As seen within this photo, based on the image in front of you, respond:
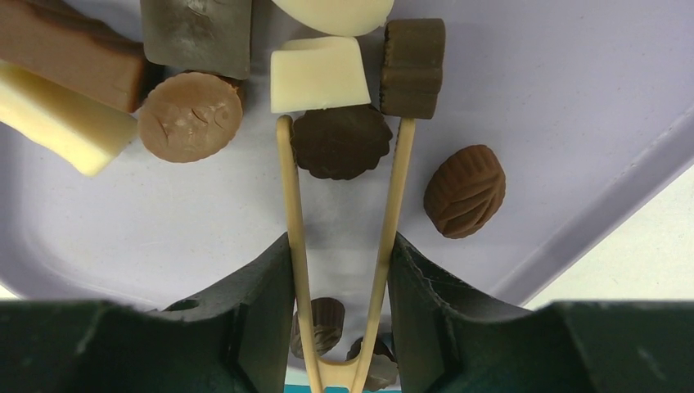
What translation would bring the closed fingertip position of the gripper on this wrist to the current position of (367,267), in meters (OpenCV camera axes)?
(0.012, 0.015, 0.014)

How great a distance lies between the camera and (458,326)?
52 mm

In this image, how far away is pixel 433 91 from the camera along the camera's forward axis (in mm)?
97

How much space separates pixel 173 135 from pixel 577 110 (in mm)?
135

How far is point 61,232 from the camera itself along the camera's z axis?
0.145 metres

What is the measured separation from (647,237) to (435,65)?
0.478 feet

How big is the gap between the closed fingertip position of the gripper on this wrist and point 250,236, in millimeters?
39

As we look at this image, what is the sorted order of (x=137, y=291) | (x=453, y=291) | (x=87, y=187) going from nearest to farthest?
(x=453, y=291)
(x=87, y=187)
(x=137, y=291)

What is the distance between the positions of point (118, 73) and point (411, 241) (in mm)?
121

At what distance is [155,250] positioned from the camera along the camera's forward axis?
0.503ft

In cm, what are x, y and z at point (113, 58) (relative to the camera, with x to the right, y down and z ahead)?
(-6.0, -3.6, 9.1)

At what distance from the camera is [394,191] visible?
0.118 metres

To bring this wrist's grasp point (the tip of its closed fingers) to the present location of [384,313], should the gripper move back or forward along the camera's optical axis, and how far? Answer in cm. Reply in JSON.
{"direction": "forward", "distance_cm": 3.2}

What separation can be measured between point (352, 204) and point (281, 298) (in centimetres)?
5.7

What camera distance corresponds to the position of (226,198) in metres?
0.139

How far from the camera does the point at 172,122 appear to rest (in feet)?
0.340

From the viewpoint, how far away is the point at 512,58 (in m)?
0.112

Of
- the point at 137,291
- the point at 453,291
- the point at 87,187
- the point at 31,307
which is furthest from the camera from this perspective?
the point at 137,291

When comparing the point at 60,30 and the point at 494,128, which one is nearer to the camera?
the point at 60,30

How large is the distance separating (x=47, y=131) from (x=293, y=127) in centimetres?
7.0

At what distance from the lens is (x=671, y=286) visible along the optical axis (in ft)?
0.599

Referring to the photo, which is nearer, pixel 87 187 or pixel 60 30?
pixel 60 30

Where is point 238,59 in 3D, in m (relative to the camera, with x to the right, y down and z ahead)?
(-0.028, -0.037, 0.093)

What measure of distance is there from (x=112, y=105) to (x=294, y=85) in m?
0.051

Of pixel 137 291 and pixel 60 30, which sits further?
pixel 137 291

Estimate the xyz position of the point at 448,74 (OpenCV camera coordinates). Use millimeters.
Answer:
(34, -40, 114)

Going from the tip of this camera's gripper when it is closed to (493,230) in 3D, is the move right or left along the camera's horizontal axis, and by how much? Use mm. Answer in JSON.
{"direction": "right", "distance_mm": 66}
